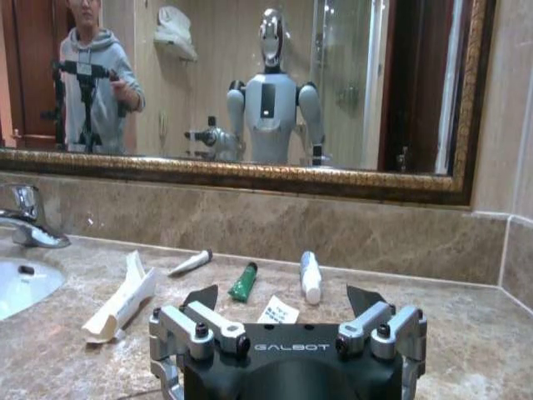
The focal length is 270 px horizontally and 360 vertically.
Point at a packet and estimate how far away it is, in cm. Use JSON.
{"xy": [122, 301], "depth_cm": 40.4}
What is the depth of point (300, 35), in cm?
257.9
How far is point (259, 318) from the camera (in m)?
0.452
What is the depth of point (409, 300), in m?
0.525
